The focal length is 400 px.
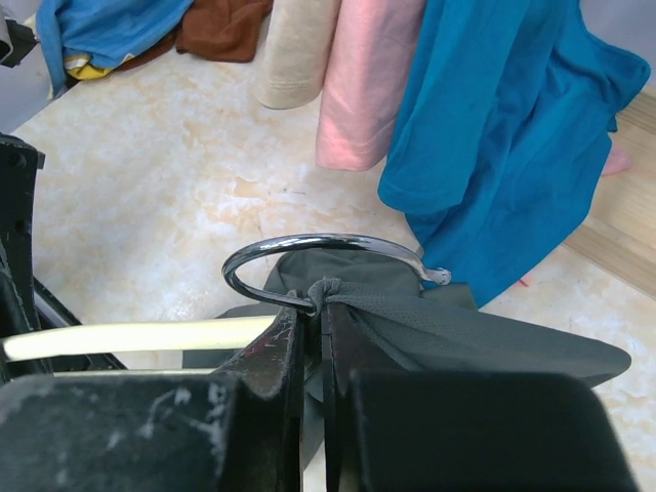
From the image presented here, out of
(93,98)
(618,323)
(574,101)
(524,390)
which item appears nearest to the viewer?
(524,390)

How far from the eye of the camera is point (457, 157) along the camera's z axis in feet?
0.856

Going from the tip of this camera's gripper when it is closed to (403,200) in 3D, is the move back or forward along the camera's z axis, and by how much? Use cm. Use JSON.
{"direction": "forward", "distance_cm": 12.5}

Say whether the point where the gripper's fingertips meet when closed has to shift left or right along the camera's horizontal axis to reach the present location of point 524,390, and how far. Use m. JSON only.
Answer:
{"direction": "right", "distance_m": 0.020}

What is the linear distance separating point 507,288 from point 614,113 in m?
0.292

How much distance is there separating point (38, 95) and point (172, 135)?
0.214 meters

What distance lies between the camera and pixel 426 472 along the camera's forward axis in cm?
3.0

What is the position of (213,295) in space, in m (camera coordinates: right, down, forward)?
(-0.130, 0.053, 0.458)

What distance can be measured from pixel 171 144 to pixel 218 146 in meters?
0.066

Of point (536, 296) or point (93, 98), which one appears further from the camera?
point (93, 98)

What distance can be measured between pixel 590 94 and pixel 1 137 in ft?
1.959

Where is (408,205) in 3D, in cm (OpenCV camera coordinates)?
(5.6, -3.0, 27.8)

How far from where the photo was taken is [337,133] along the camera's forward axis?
0.301 m

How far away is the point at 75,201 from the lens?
510 mm

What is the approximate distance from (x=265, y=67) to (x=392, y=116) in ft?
0.310

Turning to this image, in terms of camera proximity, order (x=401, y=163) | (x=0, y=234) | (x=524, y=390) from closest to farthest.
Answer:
1. (x=524, y=390)
2. (x=0, y=234)
3. (x=401, y=163)

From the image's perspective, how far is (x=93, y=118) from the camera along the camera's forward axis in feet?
1.855

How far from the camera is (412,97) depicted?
244 millimetres

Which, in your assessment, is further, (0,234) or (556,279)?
(556,279)

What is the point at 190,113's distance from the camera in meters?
0.567

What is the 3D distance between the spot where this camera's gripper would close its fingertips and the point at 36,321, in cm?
13.8

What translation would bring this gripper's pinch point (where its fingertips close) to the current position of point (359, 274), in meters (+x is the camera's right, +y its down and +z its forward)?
(0.038, 0.007, 0.288)

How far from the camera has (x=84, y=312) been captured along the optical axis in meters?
0.452

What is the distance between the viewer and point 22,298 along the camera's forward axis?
0.600 feet

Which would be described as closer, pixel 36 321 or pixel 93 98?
pixel 36 321

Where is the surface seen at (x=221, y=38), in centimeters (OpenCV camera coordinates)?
(-15.7, -31.3, 59.0)

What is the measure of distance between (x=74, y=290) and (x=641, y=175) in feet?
2.330
